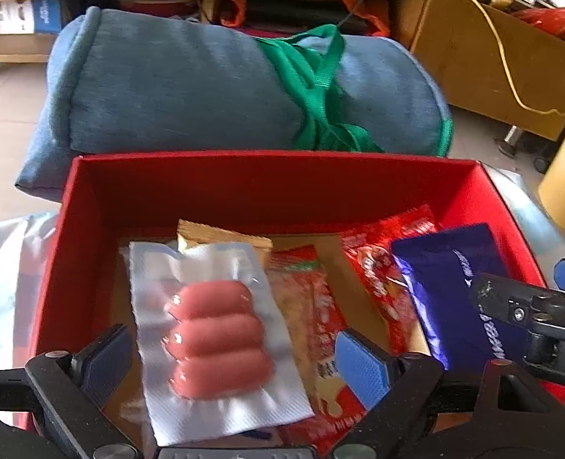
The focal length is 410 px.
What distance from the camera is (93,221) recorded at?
23.4 cm

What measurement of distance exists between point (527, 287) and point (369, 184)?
0.15 metres

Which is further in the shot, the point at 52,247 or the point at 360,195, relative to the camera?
the point at 360,195

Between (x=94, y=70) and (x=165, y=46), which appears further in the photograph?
(x=165, y=46)

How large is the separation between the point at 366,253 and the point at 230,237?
0.292ft

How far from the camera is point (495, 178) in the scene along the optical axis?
37.6cm

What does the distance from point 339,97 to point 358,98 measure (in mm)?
20

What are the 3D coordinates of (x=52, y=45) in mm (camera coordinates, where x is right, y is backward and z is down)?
(-494, -728, -415)

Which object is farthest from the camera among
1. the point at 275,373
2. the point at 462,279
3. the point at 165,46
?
the point at 165,46

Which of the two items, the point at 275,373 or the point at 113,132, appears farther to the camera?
the point at 113,132

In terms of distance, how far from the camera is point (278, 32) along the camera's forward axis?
0.72m

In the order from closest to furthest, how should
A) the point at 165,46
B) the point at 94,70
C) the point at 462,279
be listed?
1. the point at 462,279
2. the point at 94,70
3. the point at 165,46

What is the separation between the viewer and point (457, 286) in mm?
209

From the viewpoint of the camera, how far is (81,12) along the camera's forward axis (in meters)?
0.76

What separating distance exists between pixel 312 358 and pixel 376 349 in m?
0.11

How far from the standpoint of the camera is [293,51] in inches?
13.79

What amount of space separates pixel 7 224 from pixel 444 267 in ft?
0.98

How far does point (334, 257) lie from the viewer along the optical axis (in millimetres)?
284

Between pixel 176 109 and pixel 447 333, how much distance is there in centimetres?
21.4

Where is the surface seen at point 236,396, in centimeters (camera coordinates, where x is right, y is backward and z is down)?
(-1.9, -16.4, 7.1)

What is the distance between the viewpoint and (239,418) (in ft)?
0.52

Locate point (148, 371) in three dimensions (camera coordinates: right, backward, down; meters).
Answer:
(-0.055, -0.156, 0.059)

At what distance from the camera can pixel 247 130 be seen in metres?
0.29
